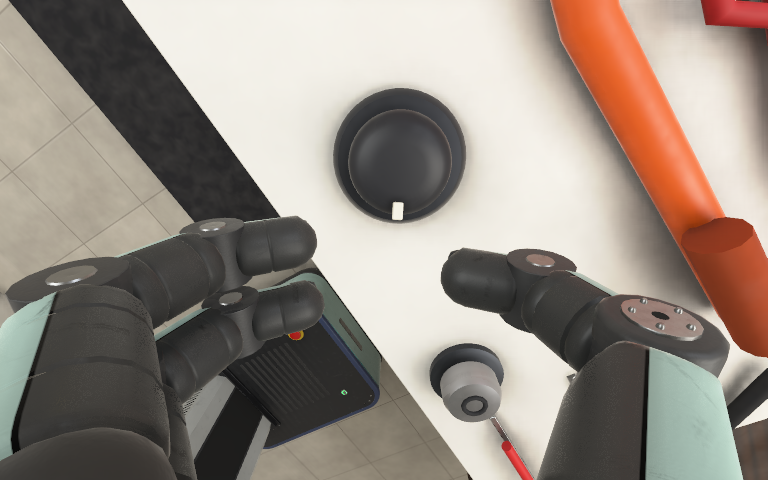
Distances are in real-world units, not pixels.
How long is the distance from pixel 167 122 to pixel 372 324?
1022 mm

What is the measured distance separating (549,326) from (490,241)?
209 millimetres

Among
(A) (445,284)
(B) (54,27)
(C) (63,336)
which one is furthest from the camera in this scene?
(B) (54,27)

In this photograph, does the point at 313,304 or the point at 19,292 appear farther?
the point at 313,304

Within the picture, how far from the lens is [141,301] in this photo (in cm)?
8.3

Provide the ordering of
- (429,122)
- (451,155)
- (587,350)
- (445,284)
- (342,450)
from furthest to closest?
1. (342,450)
2. (451,155)
3. (429,122)
4. (445,284)
5. (587,350)

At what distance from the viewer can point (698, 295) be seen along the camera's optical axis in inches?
12.63

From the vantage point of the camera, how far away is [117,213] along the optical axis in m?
1.128

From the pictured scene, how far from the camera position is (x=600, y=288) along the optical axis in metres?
0.101

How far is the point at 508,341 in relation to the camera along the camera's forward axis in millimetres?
347

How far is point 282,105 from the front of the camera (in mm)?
263

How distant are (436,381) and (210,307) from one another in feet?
0.966

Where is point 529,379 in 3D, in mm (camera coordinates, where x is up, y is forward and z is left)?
(-157, 366, -163)

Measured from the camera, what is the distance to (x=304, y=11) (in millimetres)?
239

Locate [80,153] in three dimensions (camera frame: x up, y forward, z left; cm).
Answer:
(27.9, 105.2, 97.9)

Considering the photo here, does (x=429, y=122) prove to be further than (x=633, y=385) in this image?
Yes

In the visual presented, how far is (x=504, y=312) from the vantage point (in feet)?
0.406

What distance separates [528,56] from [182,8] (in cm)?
25.9

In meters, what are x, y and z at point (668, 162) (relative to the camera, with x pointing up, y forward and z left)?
(0.057, 0.240, -0.209)

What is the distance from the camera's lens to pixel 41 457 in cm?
3.9

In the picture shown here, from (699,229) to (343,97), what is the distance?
0.982 feet

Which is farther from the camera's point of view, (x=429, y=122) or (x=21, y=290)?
(x=429, y=122)

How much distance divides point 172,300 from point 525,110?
0.885 feet
